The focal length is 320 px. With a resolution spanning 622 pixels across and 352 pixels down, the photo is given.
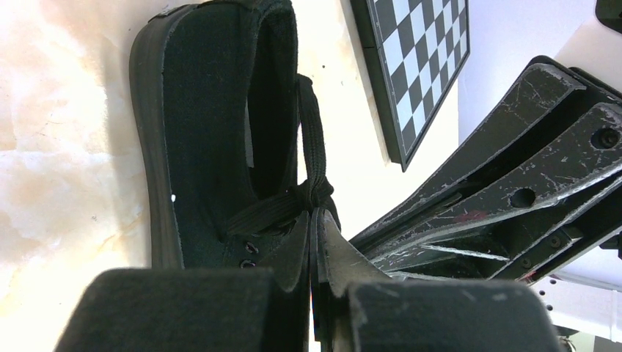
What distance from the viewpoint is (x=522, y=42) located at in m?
0.553

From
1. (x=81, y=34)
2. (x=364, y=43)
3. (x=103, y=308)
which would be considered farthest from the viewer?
(x=364, y=43)

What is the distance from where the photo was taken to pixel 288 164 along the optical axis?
0.165 metres

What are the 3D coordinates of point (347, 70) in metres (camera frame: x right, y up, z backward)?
(0.030, 0.101, -0.303)

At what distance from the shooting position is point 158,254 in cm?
17.0

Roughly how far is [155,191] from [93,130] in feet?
0.128

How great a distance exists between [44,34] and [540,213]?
0.223 metres

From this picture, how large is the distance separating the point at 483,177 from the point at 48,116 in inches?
7.46

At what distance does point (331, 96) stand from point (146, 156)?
175 mm

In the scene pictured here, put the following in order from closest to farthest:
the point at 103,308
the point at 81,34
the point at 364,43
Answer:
the point at 103,308
the point at 81,34
the point at 364,43

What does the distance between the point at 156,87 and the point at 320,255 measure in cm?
10.5

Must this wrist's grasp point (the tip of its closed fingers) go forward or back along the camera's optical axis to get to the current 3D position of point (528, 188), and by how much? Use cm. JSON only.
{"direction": "back", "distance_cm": 2.3}

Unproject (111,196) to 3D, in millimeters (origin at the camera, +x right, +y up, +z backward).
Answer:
(-101, -10, -155)

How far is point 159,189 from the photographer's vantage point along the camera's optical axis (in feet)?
0.515

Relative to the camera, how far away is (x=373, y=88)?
0.341 m

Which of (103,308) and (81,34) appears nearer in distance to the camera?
(103,308)

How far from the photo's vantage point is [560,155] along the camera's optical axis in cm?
12.0

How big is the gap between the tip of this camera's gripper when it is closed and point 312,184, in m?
0.016

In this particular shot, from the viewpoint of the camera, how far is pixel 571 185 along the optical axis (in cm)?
11.6

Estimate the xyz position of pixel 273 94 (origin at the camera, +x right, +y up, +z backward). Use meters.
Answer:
(-0.022, 0.042, -0.164)

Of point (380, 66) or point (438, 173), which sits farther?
point (380, 66)

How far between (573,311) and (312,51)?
462mm

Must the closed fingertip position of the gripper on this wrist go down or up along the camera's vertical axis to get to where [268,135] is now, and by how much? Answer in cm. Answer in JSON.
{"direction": "up", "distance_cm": 4.1}

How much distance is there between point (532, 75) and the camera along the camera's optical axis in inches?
5.24

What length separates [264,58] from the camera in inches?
6.17

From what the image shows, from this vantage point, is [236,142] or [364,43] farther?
[364,43]

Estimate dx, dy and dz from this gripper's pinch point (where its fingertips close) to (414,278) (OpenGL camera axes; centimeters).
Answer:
(4.8, -3.1, -0.7)
